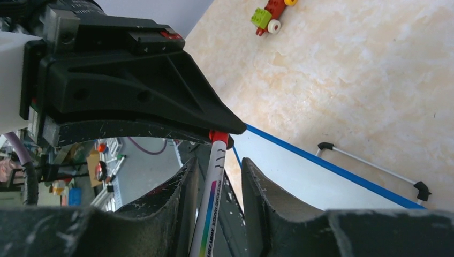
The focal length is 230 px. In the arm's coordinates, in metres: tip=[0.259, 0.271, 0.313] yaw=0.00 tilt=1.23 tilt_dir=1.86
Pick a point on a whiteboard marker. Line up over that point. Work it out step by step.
Whiteboard marker: at (211, 198)
Spot straight below the gripper: (221, 162)
Gap right in the picture ~ 0.008 m, ignoring height (the point only appears left of the landing spot because of the viewpoint)
Gap up in the picture ~ -0.022 m
Picture right, in the arm's axes = (cos(yaw), sin(yaw)) = (cos(0.00), sin(0.00)) = (1.000, 0.000)
Picture up, in the arm's axes = (-sin(yaw), cos(yaw)) = (0.000, 1.000)
Move = gap right * picture right + gap up * picture up = 0.008 * (1.000, 0.000) + (-0.022) * (0.000, 1.000) = (0.008, -0.022) m
Target = tip + move = (0.259, 0.271) + (0.008, -0.022) = (0.267, 0.249) m
Distance to move = sqrt(0.008**2 + (-0.022)**2) = 0.023 m
Lined up already (within 0.02 m)? 0.023 >= 0.02, so no
